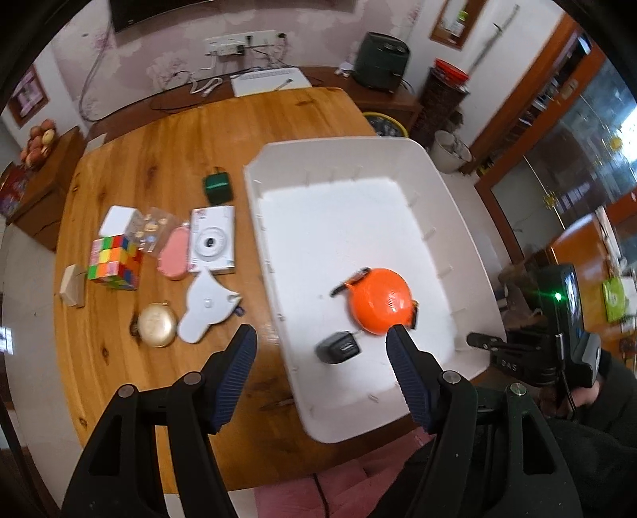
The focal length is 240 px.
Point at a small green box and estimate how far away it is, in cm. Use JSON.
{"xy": [218, 187], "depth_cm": 28.9}
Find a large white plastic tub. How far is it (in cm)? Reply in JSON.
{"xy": [358, 414], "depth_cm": 21.7}
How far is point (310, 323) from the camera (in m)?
0.282
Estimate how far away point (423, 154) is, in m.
0.301
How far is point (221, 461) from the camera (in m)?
0.208
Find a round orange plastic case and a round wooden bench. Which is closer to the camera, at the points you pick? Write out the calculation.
Round orange plastic case: pixel (378, 305), depth ≈ 25.3 cm
Round wooden bench: pixel (159, 135), depth ≈ 35.4 cm
Depths: 25.3 < 35.4
Closer: round orange plastic case
